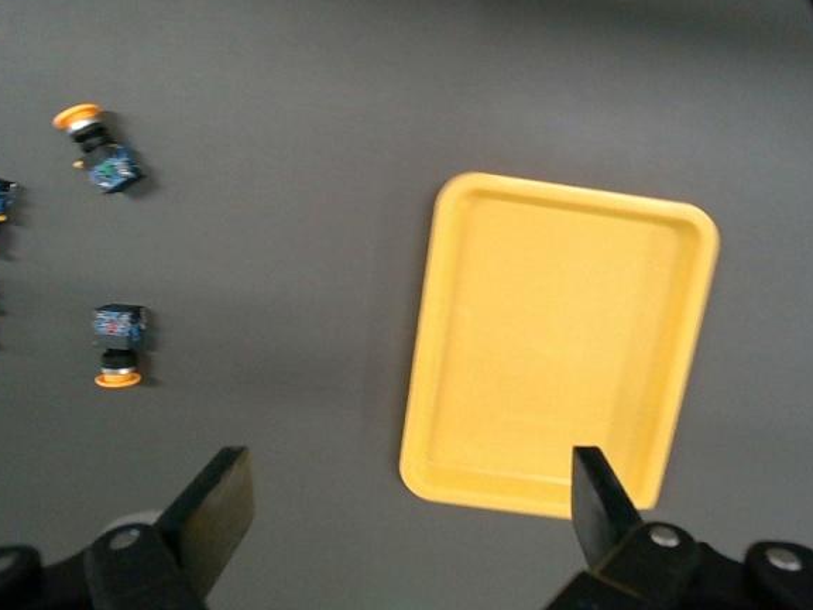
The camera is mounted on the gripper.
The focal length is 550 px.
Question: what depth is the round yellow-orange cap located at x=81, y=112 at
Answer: 19.4in

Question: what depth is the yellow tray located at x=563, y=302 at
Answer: 21.4in

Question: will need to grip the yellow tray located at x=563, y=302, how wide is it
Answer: 10.4in

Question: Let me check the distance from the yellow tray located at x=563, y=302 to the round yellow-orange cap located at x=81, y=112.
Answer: 19.1in

